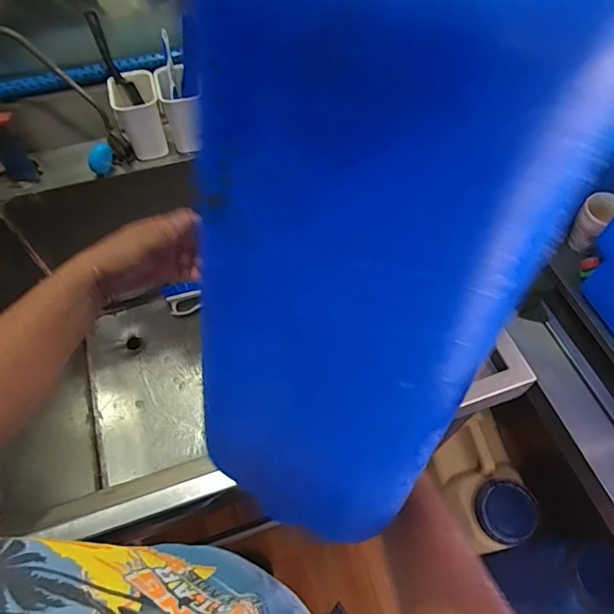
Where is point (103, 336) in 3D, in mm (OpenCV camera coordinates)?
(-467, 68, 1101)

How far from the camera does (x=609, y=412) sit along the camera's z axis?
2.883 feet

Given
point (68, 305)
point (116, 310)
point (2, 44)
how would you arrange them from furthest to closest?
1. point (116, 310)
2. point (2, 44)
3. point (68, 305)

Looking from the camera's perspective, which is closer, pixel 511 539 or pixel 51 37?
pixel 51 37

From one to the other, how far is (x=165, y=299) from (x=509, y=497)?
85.3cm

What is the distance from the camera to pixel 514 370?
61.8cm

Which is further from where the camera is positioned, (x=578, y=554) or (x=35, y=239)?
(x=578, y=554)

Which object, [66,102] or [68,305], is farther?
[66,102]

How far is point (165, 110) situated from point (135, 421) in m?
0.624

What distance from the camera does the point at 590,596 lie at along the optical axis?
91.1cm

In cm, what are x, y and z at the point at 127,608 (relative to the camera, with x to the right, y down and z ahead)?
(-11.6, 19.3, 30.8)

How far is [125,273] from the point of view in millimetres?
484

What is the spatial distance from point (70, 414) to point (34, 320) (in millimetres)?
615

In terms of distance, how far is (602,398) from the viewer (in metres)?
0.896

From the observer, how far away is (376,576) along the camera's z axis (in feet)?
3.976

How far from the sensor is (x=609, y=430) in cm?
87.2

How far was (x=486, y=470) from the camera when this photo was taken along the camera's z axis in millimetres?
1040

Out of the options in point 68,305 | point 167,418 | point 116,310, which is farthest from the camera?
point 116,310

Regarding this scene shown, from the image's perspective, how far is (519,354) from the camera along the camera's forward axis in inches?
24.64

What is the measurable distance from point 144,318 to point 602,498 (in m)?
1.037

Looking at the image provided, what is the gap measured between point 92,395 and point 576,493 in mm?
1416

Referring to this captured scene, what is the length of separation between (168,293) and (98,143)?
1.250 ft

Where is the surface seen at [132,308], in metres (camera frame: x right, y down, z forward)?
(-0.415, 0.004, 1.141)
